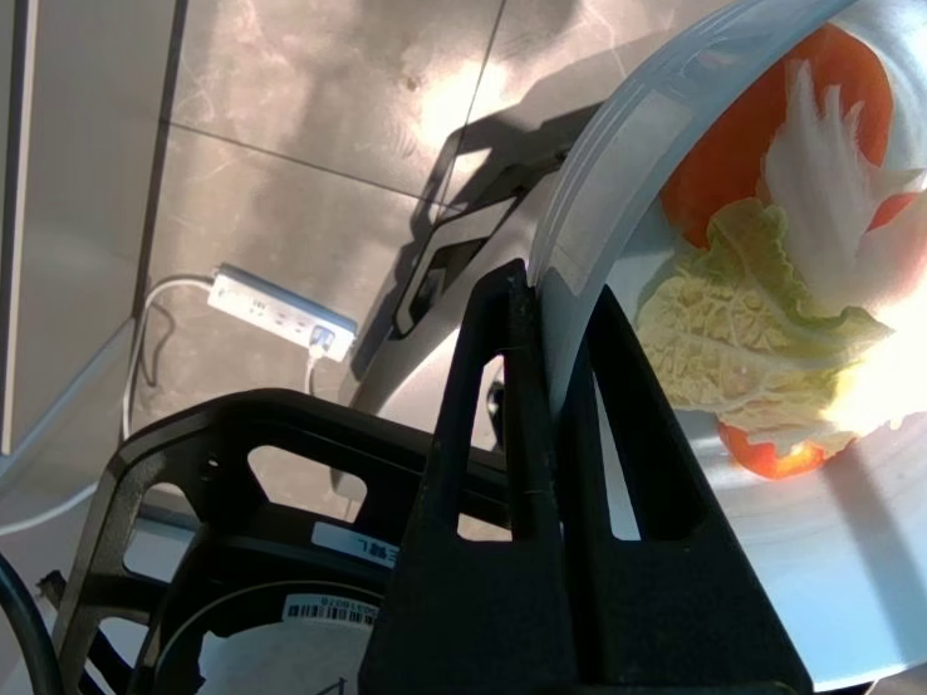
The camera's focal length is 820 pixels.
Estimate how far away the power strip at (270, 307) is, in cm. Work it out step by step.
True span ≈ 21.0 cm
Edge pixels: (214, 282), (352, 344)
Span in pixels = √((352 − 214)² + (344 − 282)²) = 151 px
Distance from the camera = focal length × true span ÷ span in pixels = 820 × 21.0 ÷ 151 = 114.0 cm
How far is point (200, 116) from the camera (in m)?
1.048
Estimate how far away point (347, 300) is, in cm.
116.7
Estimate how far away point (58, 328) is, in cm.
84.4
